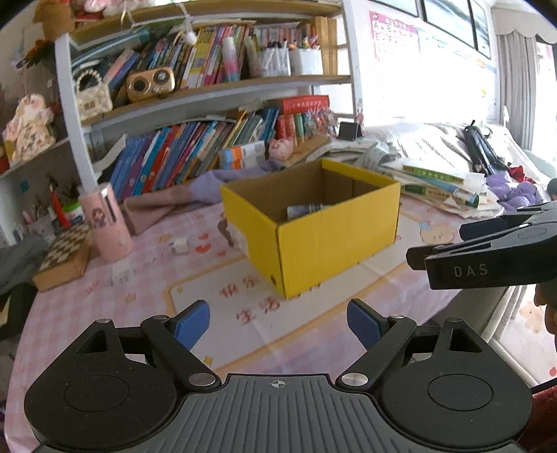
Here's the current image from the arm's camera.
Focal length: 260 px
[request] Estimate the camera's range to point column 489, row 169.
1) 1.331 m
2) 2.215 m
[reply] 1)
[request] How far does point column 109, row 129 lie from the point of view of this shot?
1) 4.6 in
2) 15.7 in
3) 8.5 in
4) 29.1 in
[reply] 4)
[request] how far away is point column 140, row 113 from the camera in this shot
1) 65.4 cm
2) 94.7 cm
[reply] 1)
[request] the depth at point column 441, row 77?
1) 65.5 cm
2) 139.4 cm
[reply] 2)
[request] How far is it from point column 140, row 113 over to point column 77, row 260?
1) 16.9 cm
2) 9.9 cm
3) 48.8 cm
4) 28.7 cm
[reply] 3)
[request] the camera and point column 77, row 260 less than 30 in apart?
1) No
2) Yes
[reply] 2)
